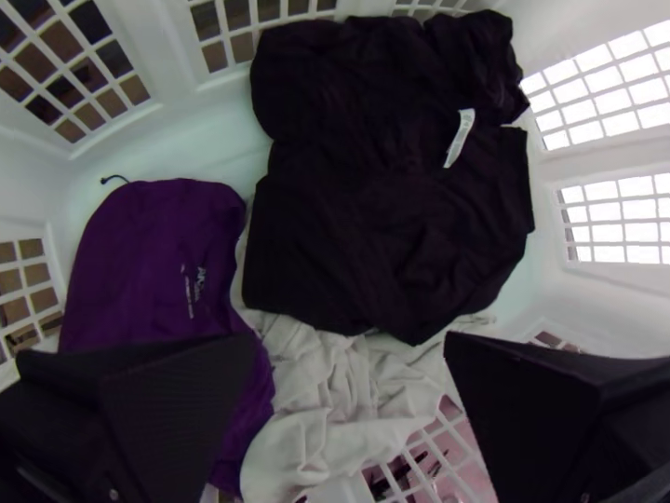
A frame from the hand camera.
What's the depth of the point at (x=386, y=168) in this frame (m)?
About 0.229 meters.
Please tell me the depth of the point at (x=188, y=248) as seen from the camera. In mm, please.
About 212 millimeters.
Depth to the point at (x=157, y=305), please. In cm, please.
About 20.1 centimeters.
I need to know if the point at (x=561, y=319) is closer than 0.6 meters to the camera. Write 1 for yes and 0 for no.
1
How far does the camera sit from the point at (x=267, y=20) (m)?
About 0.174 meters.
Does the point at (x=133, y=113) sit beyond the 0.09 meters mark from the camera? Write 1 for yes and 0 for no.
1
